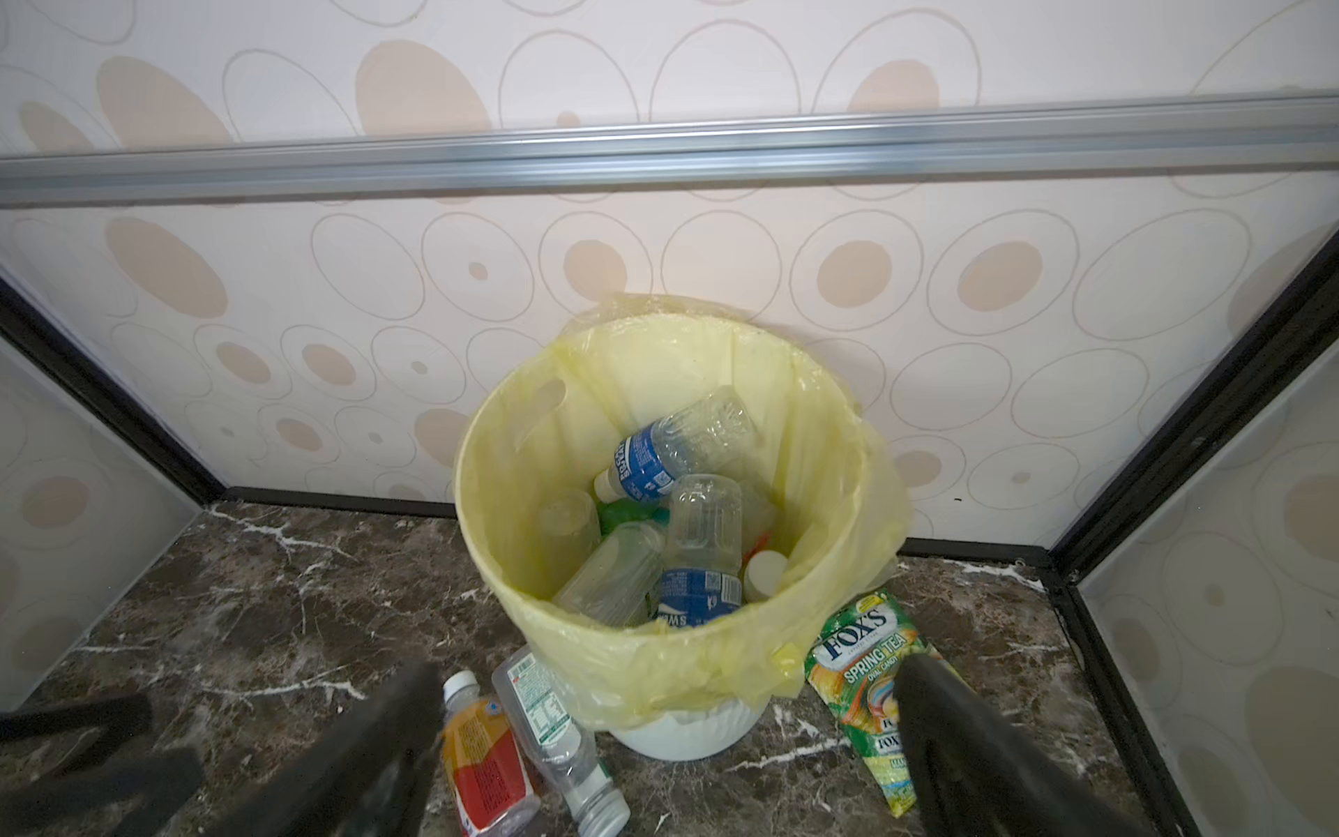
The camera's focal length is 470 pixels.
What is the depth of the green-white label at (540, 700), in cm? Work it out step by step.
Real span ≈ 7.4 cm
Opposite edges: (521, 659), (557, 738)
Apparent span = √((557 - 521)² + (738 - 659)²) = 87 px
Distance from the camera = focal length × real span / apparent span = 470 × 7.4 / 87 = 40.0 cm
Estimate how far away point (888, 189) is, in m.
0.345
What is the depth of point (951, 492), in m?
0.543
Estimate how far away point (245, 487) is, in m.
0.717
